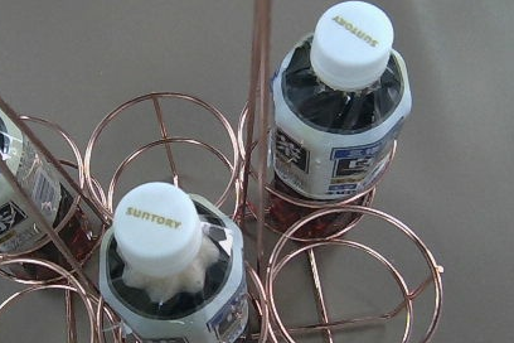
The bottle at pixel (342,88) lies at roughly 0.242 m from the camera.
The estimated width of the bottle at pixel (342,88) is 0.056 m.
